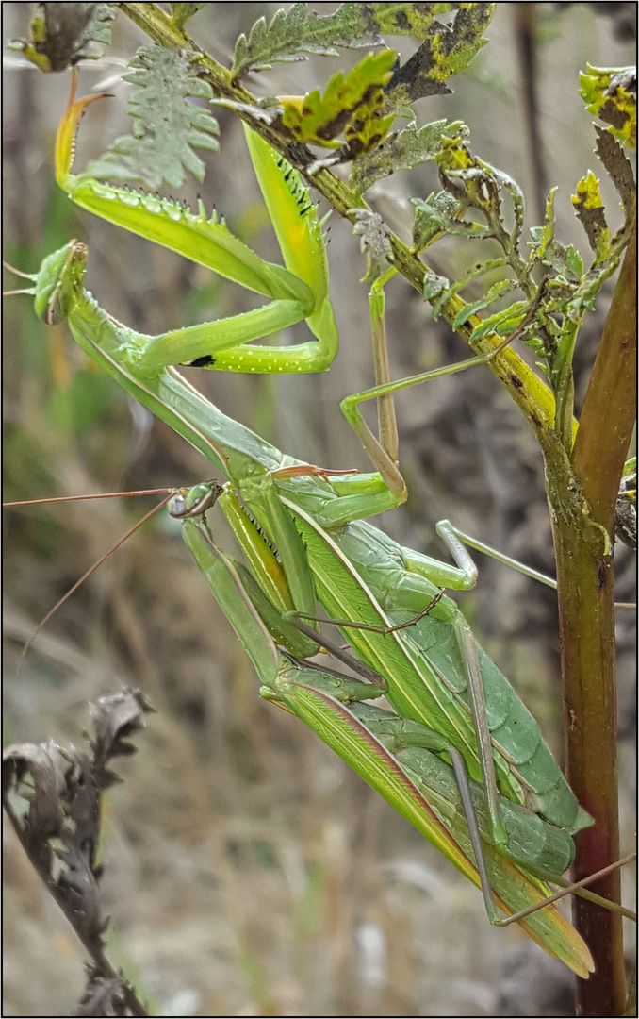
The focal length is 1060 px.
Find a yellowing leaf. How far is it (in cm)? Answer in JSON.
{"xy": [344, 105], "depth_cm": 10.0}
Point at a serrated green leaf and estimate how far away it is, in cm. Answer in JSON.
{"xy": [161, 124], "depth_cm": 9.6}
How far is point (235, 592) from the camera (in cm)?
14.1
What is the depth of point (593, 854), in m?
0.130
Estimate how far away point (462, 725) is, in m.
0.139
